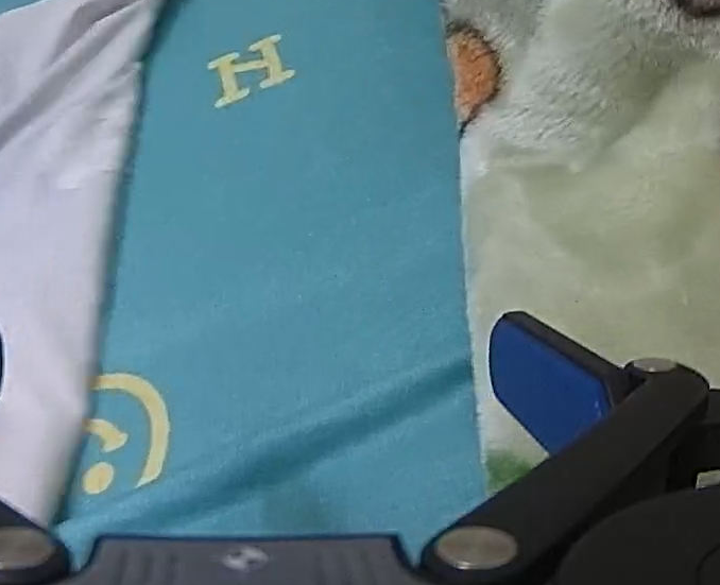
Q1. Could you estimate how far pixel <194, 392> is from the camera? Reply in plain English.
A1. In this image, the depth of pixel <194, 392> is roughly 10.7 inches.

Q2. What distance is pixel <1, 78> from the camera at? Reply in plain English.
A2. The scene depth at pixel <1, 78> is 15.9 inches.

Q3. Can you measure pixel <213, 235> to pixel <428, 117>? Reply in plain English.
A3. Taking depth into account, pixel <213, 235> and pixel <428, 117> are 4.1 inches apart.

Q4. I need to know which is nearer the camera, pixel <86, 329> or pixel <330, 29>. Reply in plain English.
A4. Of the two, pixel <86, 329> and pixel <330, 29>, the one nearest the camera is pixel <86, 329>.

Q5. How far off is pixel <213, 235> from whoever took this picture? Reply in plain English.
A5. The estimated depth of pixel <213, 235> from the camera is 12.5 inches.

